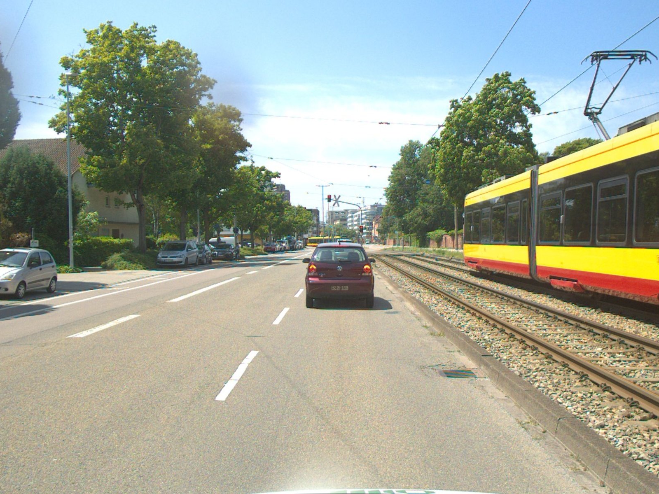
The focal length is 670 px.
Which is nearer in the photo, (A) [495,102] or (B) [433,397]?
(B) [433,397]

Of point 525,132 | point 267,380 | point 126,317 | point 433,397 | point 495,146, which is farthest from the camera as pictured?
point 525,132

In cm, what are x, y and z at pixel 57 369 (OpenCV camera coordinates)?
(-324, 139, 799)

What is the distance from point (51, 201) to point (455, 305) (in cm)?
2831

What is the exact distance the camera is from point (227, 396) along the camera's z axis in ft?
22.0

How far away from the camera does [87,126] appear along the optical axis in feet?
136

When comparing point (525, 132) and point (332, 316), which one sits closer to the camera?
point (332, 316)

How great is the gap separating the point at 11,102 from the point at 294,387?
85.7ft

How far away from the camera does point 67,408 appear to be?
6.09 meters

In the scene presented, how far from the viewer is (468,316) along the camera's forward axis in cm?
1354

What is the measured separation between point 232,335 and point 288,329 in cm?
113

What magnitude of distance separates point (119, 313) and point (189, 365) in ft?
22.3

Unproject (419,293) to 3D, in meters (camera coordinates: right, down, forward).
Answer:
(2.53, 1.26, 18.75)

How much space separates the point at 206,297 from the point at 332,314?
5.08 meters

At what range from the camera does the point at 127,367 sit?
8193mm

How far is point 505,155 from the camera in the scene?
65.0 m

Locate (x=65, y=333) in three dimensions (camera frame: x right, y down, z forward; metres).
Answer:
(-4.49, 1.40, 11.44)

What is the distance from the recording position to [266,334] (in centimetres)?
1100

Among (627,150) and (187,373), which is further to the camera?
(627,150)

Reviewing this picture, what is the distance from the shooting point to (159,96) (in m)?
43.6

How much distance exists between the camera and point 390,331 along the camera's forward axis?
38.1 ft

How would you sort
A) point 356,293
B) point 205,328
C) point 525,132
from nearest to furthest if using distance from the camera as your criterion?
point 205,328 → point 356,293 → point 525,132

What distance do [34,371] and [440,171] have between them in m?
58.1
